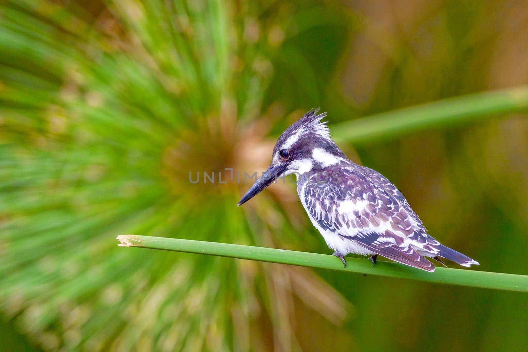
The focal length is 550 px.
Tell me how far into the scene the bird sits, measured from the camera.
42.9 centimetres.

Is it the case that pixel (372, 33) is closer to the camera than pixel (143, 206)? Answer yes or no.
No.

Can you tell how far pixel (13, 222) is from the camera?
41.2 centimetres.

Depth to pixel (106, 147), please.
That's 44.0 centimetres.

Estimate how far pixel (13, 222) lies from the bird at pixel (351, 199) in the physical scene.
roughly 25.8 centimetres

